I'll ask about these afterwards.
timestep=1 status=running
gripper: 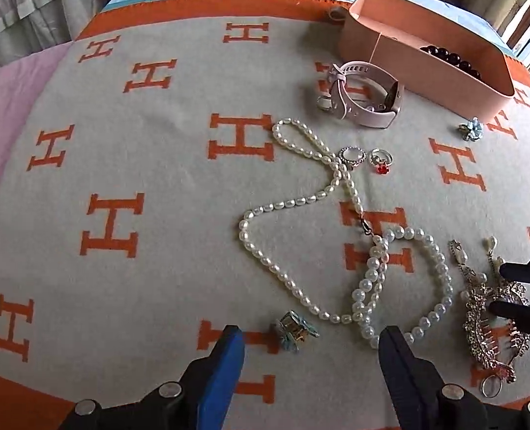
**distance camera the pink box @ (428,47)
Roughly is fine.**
About 26 centimetres

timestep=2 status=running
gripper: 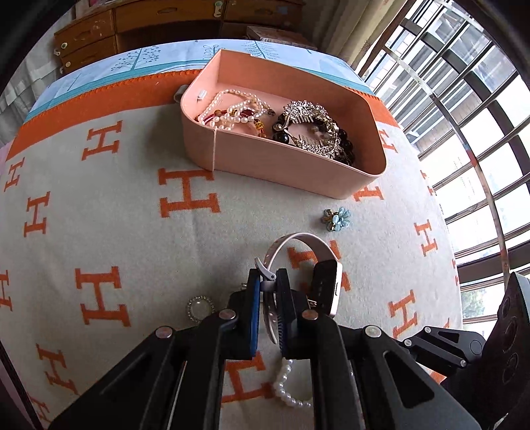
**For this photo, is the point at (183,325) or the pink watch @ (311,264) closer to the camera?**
The point at (183,325)

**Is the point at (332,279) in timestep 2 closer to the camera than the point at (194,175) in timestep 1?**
Yes

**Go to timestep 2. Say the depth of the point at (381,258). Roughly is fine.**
About 17 centimetres

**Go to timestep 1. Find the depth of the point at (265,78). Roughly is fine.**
About 24 centimetres

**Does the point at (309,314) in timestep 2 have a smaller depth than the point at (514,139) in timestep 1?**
Yes

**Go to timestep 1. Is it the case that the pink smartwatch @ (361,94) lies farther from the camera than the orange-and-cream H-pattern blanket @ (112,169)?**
Yes

